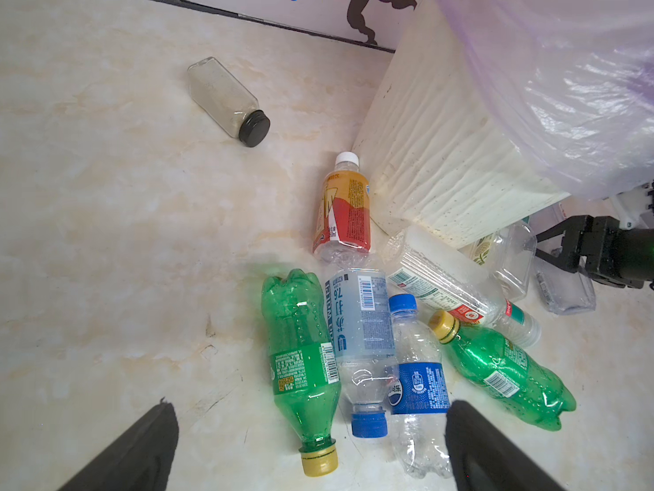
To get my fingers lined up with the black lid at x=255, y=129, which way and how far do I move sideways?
Left: 0.063 m.
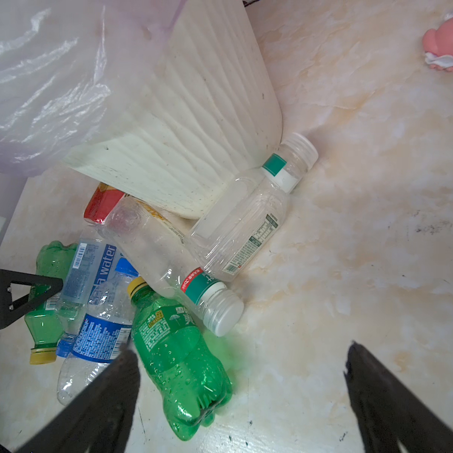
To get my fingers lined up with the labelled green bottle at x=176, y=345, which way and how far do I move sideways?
Left: 0.067 m.
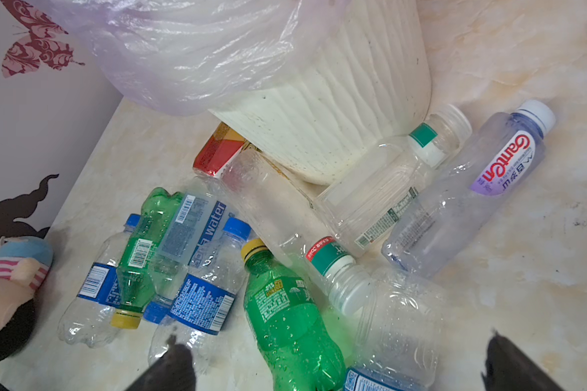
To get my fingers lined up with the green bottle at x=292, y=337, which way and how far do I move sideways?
Left: 0.042 m.
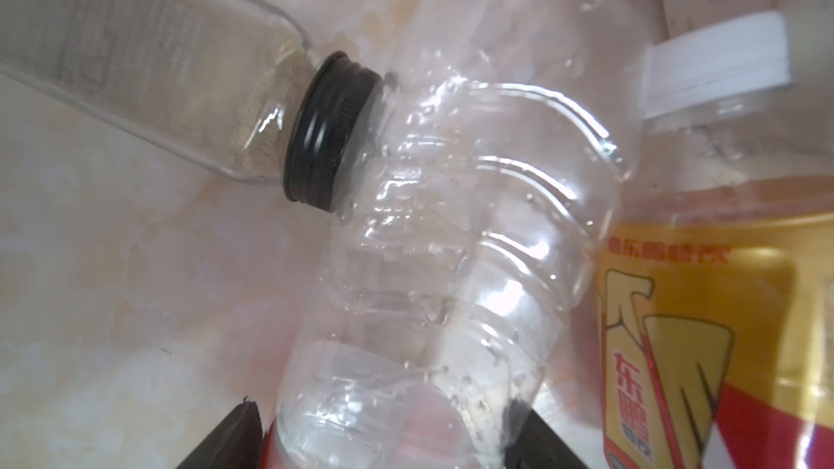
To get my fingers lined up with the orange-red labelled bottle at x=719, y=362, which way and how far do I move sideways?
Right: 0.080 m.
